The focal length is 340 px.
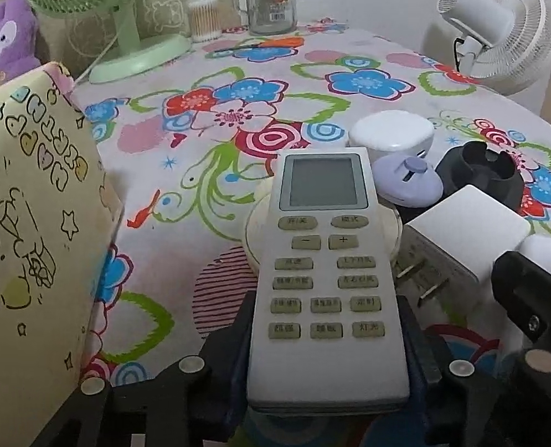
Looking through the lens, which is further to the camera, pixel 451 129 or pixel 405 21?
pixel 405 21

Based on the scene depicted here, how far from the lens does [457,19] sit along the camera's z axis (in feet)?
1.75

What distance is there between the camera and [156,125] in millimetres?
275

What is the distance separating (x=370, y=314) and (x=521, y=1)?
79.1 centimetres

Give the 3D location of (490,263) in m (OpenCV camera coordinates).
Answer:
(0.078, 0.015, 0.106)

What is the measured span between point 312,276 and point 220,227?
78 mm

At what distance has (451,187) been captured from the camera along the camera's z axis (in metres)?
0.16

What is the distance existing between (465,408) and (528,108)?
1.30 meters

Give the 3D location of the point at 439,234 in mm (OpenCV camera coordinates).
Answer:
(63, 4, 120)

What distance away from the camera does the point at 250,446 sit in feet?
0.32

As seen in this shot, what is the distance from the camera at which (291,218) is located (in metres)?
0.13

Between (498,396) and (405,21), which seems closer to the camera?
(498,396)

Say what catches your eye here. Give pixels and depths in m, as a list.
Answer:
- lilac round case (406, 181): 0.156 m
- white case (392, 131): 0.190 m
- white remote control (323, 270): 0.109 m
- flowered tablecloth (220, 114): 0.272 m

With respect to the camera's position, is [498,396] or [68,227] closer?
[498,396]

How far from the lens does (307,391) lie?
0.08 metres

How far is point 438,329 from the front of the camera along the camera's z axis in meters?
0.12

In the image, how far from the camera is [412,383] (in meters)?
0.08

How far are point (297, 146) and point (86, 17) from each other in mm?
553
